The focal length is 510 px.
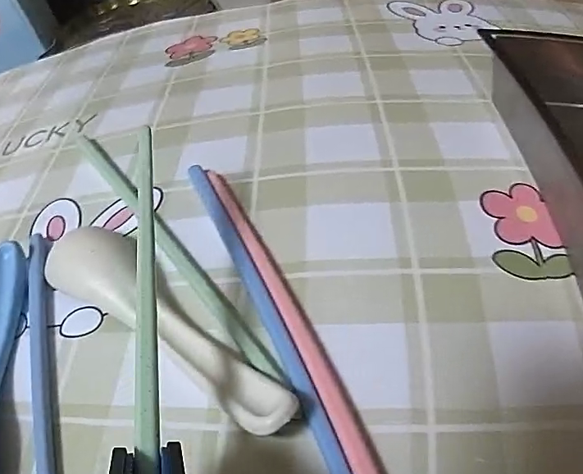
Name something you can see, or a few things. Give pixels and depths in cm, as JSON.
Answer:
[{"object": "green chopstick", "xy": [143, 307], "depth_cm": 14.5}, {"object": "steel tray", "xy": [554, 129], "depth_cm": 17.5}]

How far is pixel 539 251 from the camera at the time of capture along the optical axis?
18.6cm

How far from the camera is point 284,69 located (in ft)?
1.042

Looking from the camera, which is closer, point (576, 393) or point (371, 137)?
point (576, 393)

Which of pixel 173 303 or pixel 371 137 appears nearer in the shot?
pixel 173 303

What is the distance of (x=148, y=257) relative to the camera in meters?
0.160

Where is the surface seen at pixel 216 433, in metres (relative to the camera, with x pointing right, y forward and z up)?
(-0.022, 0.149, -0.061)

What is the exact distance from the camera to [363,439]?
14.2 cm

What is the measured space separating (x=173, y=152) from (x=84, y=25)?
1.455 ft

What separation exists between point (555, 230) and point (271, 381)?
136mm

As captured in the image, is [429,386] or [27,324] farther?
[27,324]

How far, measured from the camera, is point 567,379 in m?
0.147

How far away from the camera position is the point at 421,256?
191 millimetres

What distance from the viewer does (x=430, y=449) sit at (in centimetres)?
13.8

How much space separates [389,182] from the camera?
0.732 ft

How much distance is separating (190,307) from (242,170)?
8.3cm

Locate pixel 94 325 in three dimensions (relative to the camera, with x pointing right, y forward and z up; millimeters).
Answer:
(-77, 187, -34)
